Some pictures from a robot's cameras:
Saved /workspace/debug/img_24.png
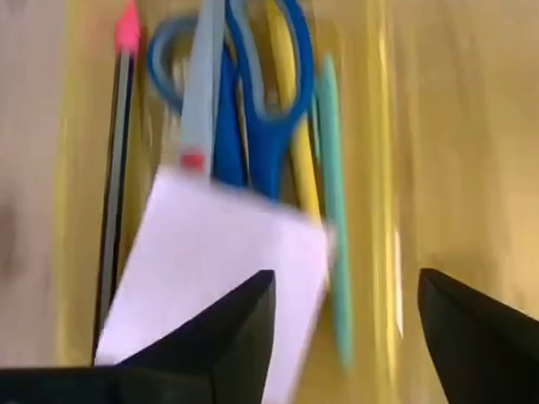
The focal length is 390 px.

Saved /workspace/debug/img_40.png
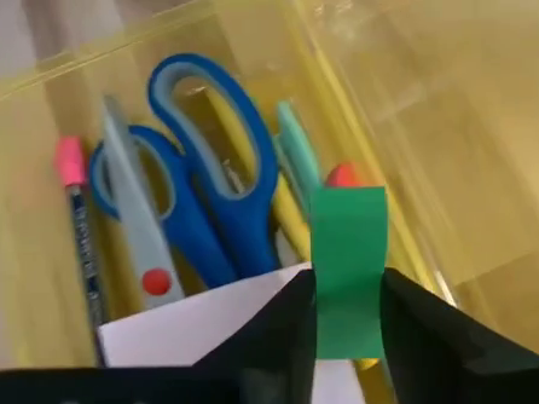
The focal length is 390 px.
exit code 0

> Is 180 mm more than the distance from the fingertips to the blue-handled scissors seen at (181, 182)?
yes
